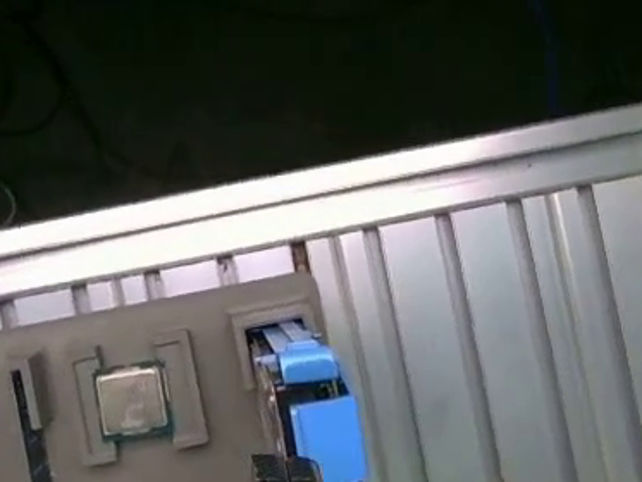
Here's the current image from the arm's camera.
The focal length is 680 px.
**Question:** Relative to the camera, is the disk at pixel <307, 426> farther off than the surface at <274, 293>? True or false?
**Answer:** false

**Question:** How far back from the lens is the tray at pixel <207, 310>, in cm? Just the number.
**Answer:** 35.4

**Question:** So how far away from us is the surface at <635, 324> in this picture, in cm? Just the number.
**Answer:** 39.0

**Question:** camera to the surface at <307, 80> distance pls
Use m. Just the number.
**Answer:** 1.199

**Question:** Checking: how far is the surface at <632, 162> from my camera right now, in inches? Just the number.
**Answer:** 15.3

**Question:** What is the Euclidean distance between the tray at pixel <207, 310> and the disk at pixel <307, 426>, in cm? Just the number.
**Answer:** 15.7

